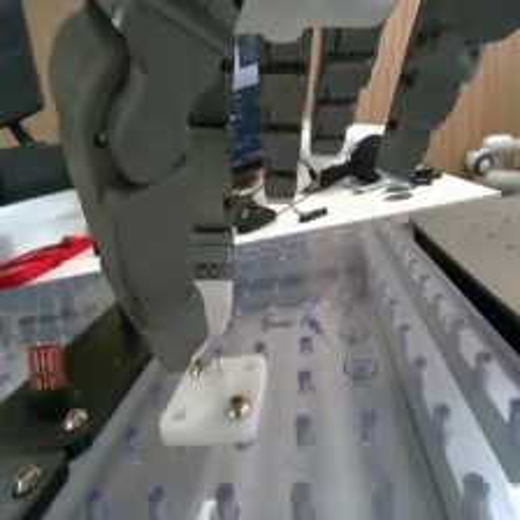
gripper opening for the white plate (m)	0.04
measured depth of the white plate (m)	0.12
